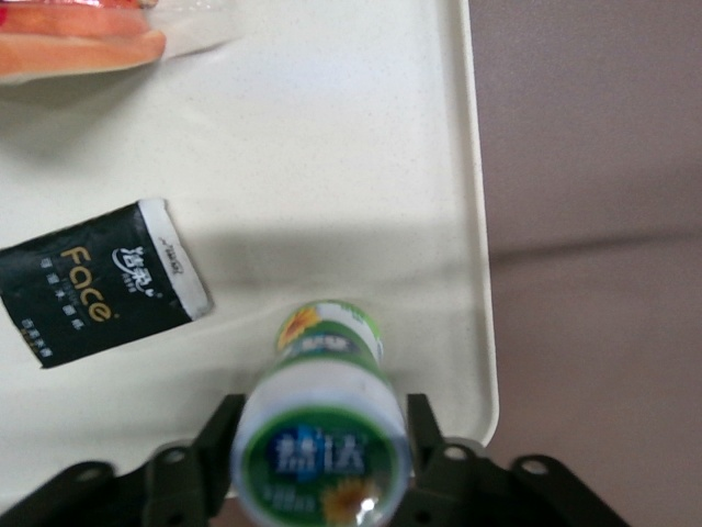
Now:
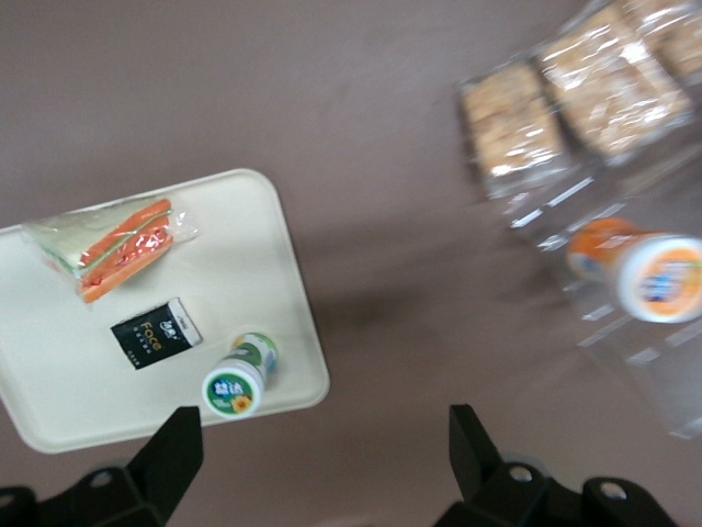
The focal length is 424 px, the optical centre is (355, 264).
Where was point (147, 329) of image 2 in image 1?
[77, 267]
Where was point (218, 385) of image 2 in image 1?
[288, 446]
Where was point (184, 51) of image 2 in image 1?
out of view
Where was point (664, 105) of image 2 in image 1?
out of view
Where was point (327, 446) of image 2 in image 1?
out of view
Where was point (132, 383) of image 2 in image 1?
[35, 397]
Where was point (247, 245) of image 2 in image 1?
[354, 76]
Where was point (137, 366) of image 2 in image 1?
[46, 359]
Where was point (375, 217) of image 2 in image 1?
[681, 32]
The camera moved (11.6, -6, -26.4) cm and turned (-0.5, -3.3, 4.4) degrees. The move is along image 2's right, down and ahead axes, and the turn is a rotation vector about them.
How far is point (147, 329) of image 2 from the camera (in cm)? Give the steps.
Match in image 1: (77, 267)
Lens distortion: small
Without the rotation = (77, 267) rotated by (0.5, 3.3, -4.4) degrees = (112, 283)
Parallax in y = 283 - 329 = -46 px
Pixels from centre = 283 - 264 = 19 px
Depth = (focal length * move down - pixels from centre * move ahead) / parallax = (424 * (-6) - 19 * (-26.4)) / (-46) = (-2544 - (-501.6)) / (-46) = -2042.4 / (-46) = 44.4 cm
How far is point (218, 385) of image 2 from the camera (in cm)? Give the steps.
Match in image 1: (288, 446)
Lens distortion: small
Without the rotation = (288, 446) rotated by (0.5, 3.3, -4.4) degrees = (327, 444)
Parallax in x = 327 - 218 = 109 px
Pixels from centre = 327 - 355 = -28 px
Depth = (focal length * move right - pixels from centre * move ahead) / parallax = (424 * 11.6 - (-28) * (-26.4)) / 109 = (4918.4 - 739.2) / 109 = 4179.2 / 109 = 38.3 cm
